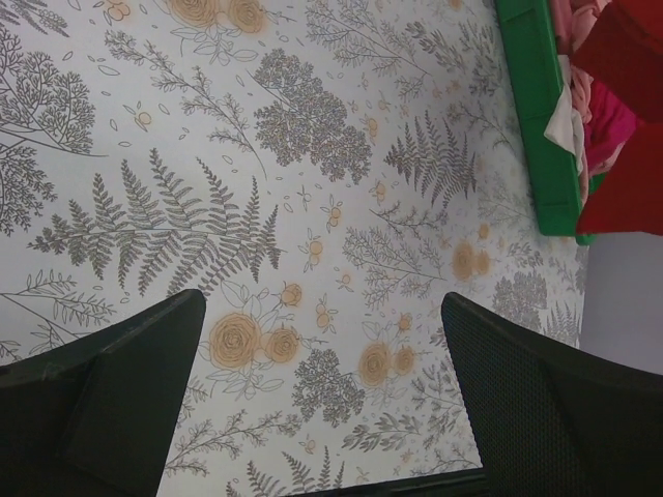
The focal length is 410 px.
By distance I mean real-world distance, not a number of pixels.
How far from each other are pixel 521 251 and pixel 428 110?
25.2 centimetres

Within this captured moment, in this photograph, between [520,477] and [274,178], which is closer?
[520,477]

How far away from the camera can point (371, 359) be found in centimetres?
37.4

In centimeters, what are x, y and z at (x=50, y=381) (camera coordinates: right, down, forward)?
(-4.7, 2.2, 6.9)

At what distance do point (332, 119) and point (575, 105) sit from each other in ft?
1.108

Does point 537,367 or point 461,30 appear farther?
point 461,30

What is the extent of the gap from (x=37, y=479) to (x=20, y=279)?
0.603 ft

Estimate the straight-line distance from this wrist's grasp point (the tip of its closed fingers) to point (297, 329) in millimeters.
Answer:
180

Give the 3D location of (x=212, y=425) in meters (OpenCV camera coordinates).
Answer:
(-0.076, 0.119, 0.279)

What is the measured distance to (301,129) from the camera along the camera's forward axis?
0.326m

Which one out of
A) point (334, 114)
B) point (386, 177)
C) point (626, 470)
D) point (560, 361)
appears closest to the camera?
point (626, 470)

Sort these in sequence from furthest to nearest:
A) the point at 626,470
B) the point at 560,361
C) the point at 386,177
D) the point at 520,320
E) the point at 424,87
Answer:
the point at 520,320, the point at 424,87, the point at 386,177, the point at 560,361, the point at 626,470

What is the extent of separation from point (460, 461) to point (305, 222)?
0.343 meters

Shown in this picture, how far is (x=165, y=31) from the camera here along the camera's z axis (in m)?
0.259

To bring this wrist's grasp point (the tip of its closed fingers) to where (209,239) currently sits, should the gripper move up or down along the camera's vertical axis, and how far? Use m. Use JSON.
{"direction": "up", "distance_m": 0.027}

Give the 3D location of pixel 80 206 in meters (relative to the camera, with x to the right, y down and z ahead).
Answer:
(-0.139, -0.026, 0.230)

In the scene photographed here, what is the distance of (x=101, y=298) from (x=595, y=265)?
78.3cm

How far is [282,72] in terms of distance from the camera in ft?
1.031

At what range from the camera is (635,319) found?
0.661 m

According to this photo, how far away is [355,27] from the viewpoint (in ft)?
1.187

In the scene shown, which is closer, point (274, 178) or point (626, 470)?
point (626, 470)

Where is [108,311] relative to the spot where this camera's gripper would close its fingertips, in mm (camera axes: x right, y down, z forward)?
(-126, 17, 90)

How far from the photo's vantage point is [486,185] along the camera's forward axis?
0.496 m

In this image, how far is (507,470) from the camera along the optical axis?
0.316 feet

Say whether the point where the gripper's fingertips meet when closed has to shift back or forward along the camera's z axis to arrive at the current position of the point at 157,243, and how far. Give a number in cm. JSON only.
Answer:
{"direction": "forward", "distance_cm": 10.7}

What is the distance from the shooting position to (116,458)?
3.53 inches

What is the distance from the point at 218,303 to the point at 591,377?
0.243 meters
